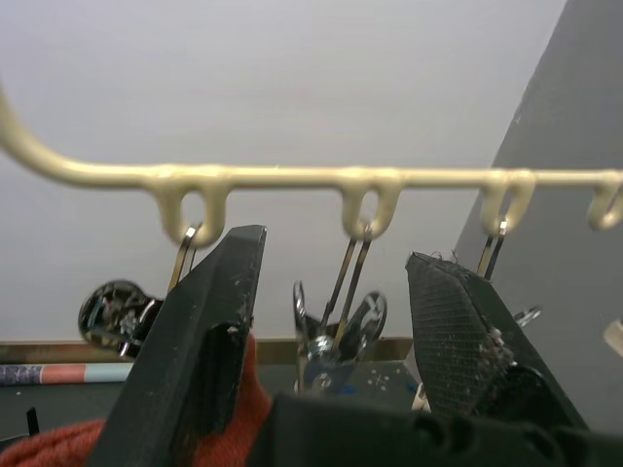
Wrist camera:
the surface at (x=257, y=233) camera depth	0.10 metres
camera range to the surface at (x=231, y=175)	0.12 metres
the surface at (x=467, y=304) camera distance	0.08 metres
